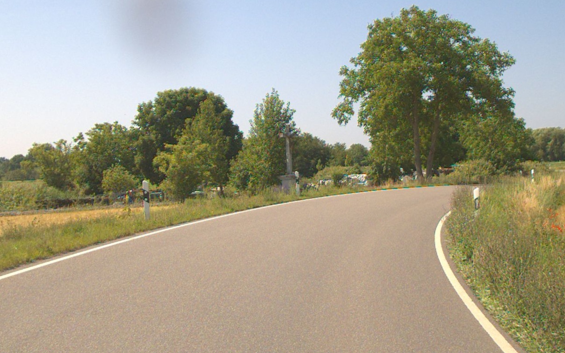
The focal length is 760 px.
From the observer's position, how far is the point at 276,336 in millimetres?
6818

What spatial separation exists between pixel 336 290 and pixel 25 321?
3619 mm

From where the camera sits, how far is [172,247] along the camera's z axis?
13.4m

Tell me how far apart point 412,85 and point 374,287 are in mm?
42428

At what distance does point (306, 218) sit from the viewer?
800 inches

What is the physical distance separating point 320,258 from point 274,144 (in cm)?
2892

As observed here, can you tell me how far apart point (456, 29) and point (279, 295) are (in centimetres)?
4884

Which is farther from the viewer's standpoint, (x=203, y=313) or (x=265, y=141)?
(x=265, y=141)

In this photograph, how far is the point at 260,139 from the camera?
40.6 metres

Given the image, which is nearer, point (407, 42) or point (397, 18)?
point (407, 42)

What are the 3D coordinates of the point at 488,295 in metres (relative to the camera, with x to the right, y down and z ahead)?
(2.37, 1.30, 8.67)

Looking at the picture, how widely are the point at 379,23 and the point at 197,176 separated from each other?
776 inches

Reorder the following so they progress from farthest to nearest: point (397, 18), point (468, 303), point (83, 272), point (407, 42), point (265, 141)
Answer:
point (397, 18)
point (407, 42)
point (265, 141)
point (83, 272)
point (468, 303)

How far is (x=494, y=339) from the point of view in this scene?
684 centimetres

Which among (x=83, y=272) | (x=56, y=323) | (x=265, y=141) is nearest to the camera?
(x=56, y=323)

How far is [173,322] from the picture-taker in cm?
722

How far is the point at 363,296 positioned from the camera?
8.78 m

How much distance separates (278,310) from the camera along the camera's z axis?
25.5ft

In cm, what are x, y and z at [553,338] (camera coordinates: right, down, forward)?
(209, 119, 581)

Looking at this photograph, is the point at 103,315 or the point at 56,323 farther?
the point at 103,315

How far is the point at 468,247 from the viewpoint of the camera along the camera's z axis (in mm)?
11141

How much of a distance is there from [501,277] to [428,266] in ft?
11.4

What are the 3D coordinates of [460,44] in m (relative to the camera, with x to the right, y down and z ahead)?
(12.97, -9.15, 54.52)
